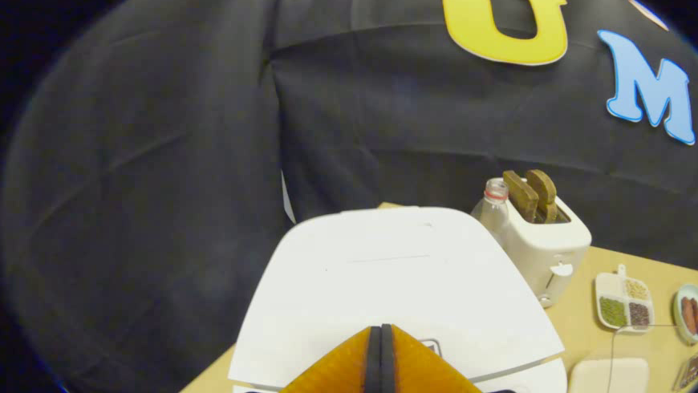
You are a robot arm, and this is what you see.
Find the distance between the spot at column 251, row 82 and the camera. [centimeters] 68.2
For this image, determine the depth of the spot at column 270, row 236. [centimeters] 85.4
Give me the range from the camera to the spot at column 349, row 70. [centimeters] 63.7
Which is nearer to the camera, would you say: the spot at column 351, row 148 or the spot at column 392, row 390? spot at column 392, row 390
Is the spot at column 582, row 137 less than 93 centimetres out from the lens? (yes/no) yes
